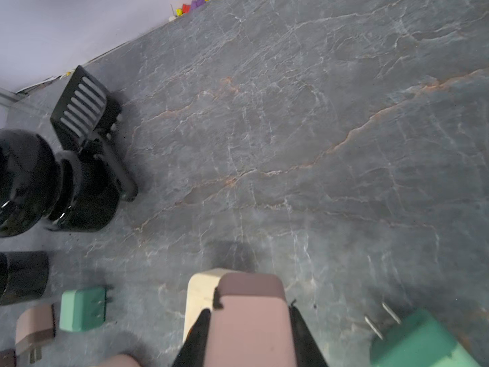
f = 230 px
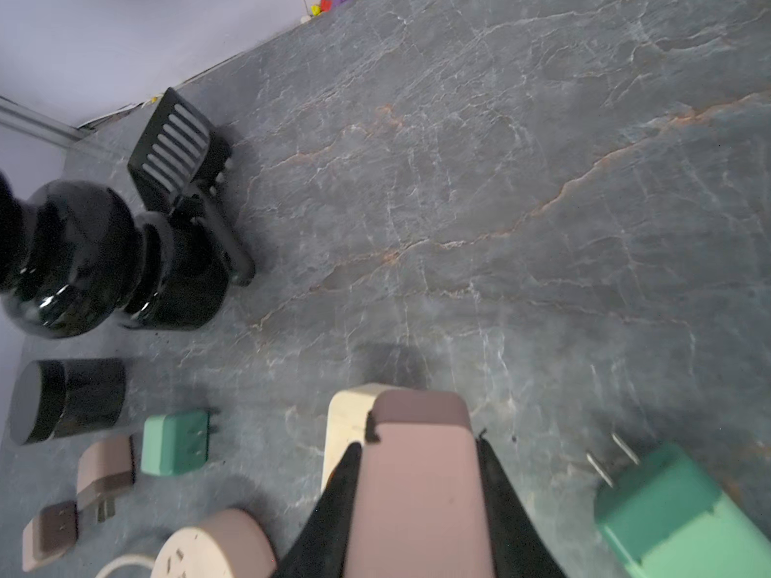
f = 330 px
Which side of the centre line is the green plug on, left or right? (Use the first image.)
Left.
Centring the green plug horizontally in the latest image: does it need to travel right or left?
Right.
